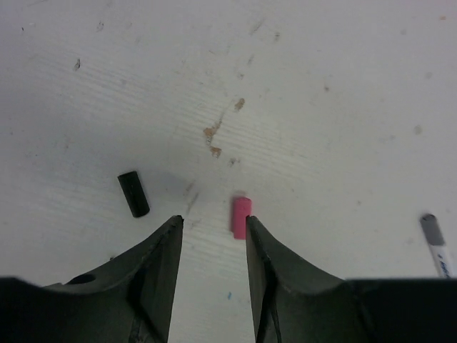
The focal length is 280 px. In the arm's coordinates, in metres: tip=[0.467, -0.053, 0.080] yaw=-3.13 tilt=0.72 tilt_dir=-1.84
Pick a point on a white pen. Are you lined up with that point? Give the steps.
White pen: at (430, 228)
Spot straight below the gripper: (201, 194)
Offset right in the image ≈ 0.218 m
Offset up in the image ≈ -0.043 m
Image right, in the arm's axes = (cos(yaw), sin(yaw)) = (cos(-3.13), sin(-3.13)) = (-1.000, -0.012)
Image up, in the arm's axes = (-sin(yaw), cos(yaw)) = (0.012, -1.000)
Move = offset right × image right + offset up × image up = 0.218 × (-1.000, -0.012) + (-0.043) × (0.012, -1.000) = (-0.219, 0.040) m
Target = tip + move = (0.467, -0.053) + (-0.219, 0.040) = (0.248, -0.013) m
Distance to move = √((-0.219)² + 0.040²) = 0.223 m
Lined up (within 0.02 m)? 0.223 ≥ 0.02, so no
